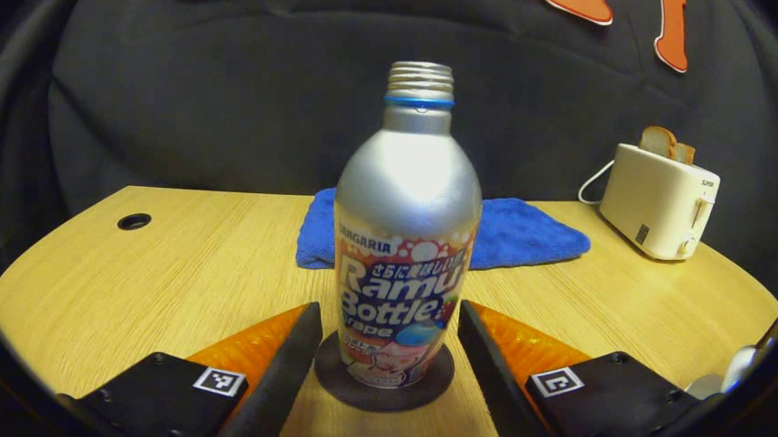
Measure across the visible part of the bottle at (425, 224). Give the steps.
Actual size ≈ 5.3 cm
Edges: (334, 224), (477, 224)
Size in pixels = 477 − 334 = 143 px
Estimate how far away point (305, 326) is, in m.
0.12
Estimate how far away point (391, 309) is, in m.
0.10
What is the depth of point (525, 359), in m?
0.09
